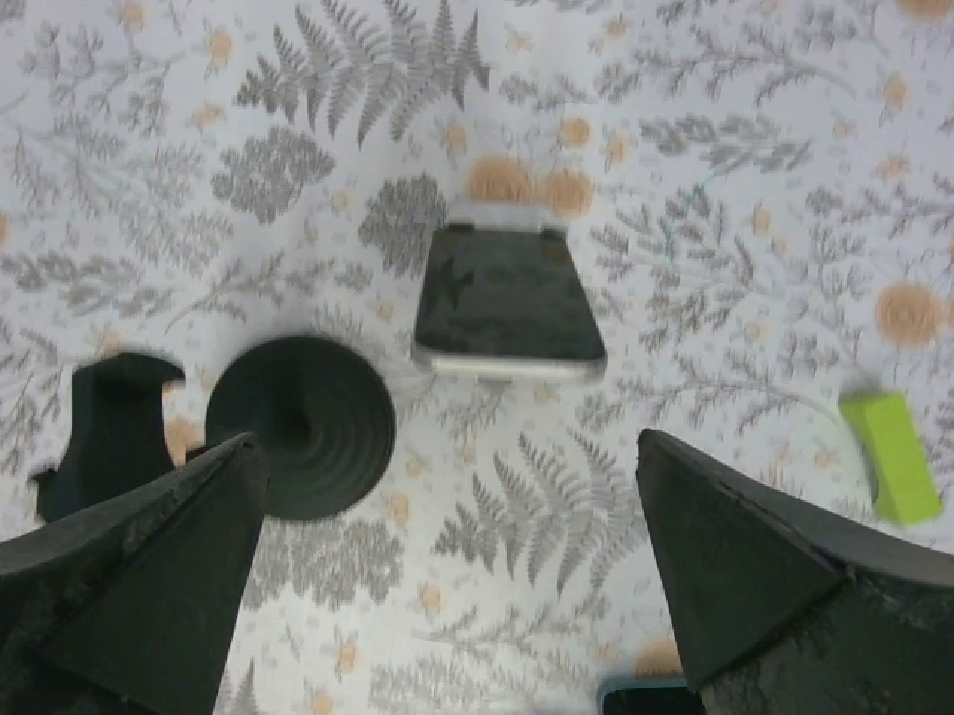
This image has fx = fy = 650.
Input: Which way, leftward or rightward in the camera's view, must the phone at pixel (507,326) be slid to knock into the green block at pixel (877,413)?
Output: rightward
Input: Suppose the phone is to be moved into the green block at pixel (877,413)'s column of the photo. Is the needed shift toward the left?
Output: no
